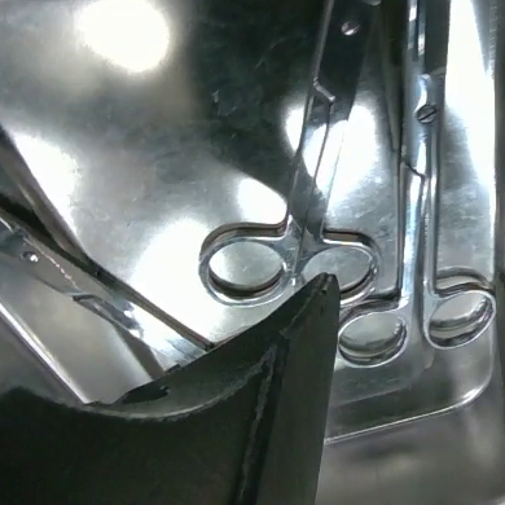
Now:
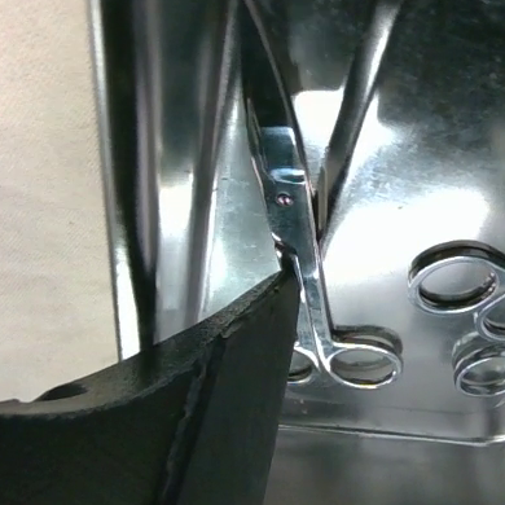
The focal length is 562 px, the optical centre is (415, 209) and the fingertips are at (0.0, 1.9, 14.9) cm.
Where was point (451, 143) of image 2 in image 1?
[110, 148]
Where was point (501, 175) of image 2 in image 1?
[182, 155]
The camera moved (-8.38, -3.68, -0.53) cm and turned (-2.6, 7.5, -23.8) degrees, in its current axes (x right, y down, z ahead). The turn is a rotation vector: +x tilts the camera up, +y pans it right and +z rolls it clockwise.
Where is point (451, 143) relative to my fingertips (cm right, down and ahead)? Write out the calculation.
In image 1: (110, 148)
Lens distortion: small
With the camera's turn undone = (110, 148) rotated by (2.6, -7.5, 23.8) degrees = (68, -29)
Shift in x = 68 - 451 = -383 px
Pixels from centre = 68 - 415 = -347 px
Depth = (focal length * move right - pixels from centre * move ahead) / shift = (562 * (-8.38) - (-347) * (-0.53)) / (-383) = (-4709.56 - 183.91) / (-383) = -4893.47 / (-383) = 12.8 cm
Right of the camera = (x - centre x) * depth / focal length = (451 - 415) * 12.8 / 562 = 0.8 cm
Down from the camera = (y - centre y) * depth / focal length = (143 - 209) * 12.8 / 562 = -1.5 cm
From the fingertips = (right, down, depth) - fingertips = (0.8, -1.5, 12.8) - (0.0, 1.9, 14.9) = (0.8, -3.4, -2.1) cm
Between the fingers? no
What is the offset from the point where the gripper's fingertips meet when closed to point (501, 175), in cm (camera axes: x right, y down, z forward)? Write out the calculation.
In image 1: (182, 155)
Lens distortion: small
With the camera's turn undone = (182, 155) rotated by (2.6, -7.5, 23.8) degrees = (141, 14)
Shift in x = 141 - 501 = -360 px
Pixels from centre = 141 - 415 = -274 px
Depth = (focal length * move right - pixels from centre * move ahead) / shift = (562 * (-8.38) - (-274) * (-0.53)) / (-360) = (-4709.56 - 145.22) / (-360) = -4854.78 / (-360) = 13.5 cm
Right of the camera = (x - centre x) * depth / focal length = (501 - 415) * 13.5 / 562 = 2.1 cm
Down from the camera = (y - centre y) * depth / focal length = (175 - 209) * 13.5 / 562 = -0.8 cm
From the fingertips = (right, down, depth) - fingertips = (2.1, -0.8, 13.5) - (0.0, 1.9, 14.9) = (2.1, -2.7, -1.4) cm
Between the fingers? no
